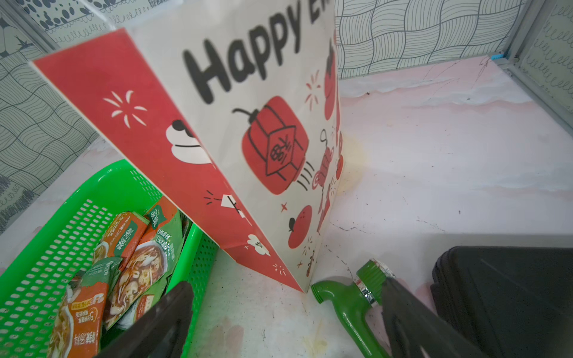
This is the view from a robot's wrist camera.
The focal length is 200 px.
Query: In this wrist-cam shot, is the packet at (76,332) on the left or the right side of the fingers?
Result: Left
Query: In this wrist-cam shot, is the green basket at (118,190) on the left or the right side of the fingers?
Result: Left
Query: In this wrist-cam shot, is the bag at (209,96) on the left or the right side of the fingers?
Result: Left
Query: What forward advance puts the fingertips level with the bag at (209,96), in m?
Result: 0.025 metres
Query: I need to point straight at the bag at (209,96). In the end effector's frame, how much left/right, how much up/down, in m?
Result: 0.031 metres left / 0.078 metres up
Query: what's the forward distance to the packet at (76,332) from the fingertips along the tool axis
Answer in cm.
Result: 7.0 centimetres
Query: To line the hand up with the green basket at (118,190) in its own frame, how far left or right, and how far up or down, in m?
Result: 0.302 metres left / 0.098 metres down
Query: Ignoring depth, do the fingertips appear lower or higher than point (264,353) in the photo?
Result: Higher
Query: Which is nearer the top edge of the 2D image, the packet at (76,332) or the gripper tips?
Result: The gripper tips
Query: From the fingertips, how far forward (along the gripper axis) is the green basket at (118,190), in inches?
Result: 9.7 inches
